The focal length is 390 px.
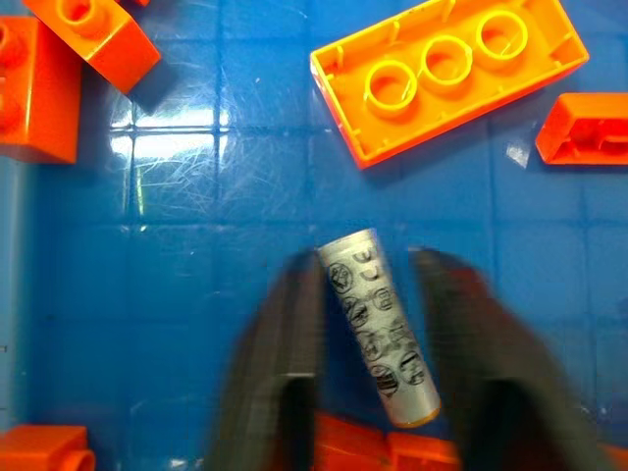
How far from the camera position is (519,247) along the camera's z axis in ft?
0.38

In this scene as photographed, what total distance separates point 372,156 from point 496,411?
6.9 cm

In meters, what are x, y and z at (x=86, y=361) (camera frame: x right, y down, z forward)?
(-0.063, 0.036, 0.109)

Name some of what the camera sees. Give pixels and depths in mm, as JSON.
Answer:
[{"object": "silver-grey battery", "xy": [378, 325], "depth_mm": 99}]

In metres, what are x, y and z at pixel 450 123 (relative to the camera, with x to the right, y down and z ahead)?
(0.040, -0.032, 0.109)

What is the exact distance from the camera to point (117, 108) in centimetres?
11.7

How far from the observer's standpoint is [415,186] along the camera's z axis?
115 mm

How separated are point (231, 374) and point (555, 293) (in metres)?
0.10

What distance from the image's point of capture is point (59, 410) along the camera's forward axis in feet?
0.35

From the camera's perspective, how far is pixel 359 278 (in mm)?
99

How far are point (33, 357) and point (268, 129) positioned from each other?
0.309 feet

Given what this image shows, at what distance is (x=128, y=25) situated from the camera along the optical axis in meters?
0.10

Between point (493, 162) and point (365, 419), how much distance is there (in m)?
0.08

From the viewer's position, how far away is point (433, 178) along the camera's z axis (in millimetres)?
116

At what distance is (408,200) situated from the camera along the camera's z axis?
0.378 ft
